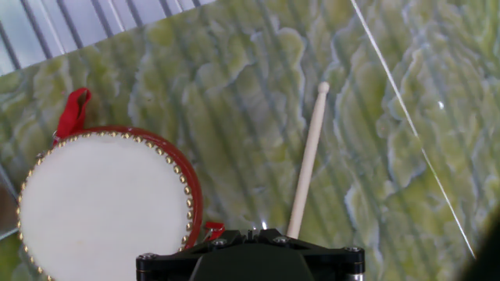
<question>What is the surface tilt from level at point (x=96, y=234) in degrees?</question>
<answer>1 deg.</answer>
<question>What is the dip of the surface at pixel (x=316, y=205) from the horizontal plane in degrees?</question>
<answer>0 deg.</answer>
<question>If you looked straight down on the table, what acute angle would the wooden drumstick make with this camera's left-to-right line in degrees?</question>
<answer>77 deg.</answer>
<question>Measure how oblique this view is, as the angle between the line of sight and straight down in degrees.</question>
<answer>7 deg.</answer>
